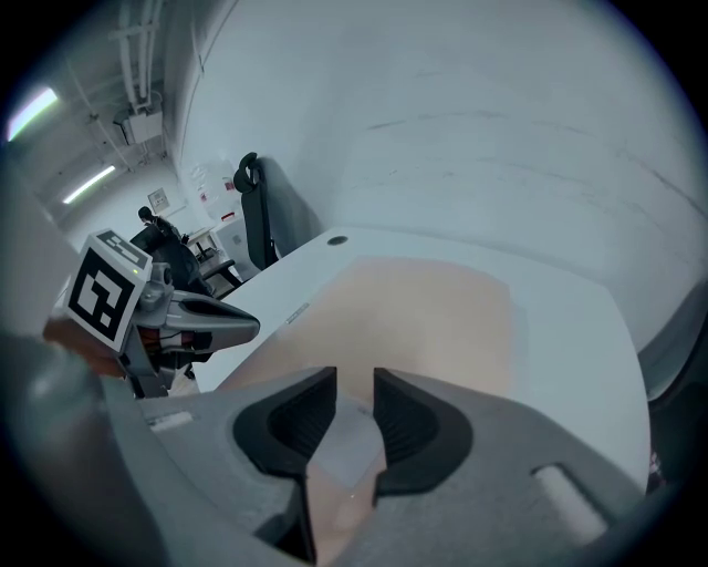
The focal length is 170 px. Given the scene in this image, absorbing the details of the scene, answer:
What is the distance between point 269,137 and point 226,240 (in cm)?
78.1

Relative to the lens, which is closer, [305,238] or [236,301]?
[236,301]

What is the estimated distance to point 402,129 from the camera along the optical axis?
1.108 feet

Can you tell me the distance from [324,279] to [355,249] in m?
0.14

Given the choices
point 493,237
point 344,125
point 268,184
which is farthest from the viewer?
point 268,184

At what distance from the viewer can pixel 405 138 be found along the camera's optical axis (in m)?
0.35

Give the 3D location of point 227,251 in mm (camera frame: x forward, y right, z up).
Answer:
(1042, -929, 212)

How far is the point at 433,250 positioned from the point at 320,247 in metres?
0.34

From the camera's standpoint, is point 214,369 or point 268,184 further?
point 268,184

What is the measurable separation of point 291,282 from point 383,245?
0.27 metres

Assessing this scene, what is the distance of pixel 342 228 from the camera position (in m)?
0.62

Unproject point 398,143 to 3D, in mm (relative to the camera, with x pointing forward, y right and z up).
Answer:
(367, 121, 371)

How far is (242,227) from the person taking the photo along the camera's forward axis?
1.07 metres

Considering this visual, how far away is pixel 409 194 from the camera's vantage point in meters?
0.44

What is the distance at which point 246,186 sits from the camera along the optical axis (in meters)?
0.69

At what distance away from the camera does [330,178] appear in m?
0.56

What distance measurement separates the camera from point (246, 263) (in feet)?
3.79
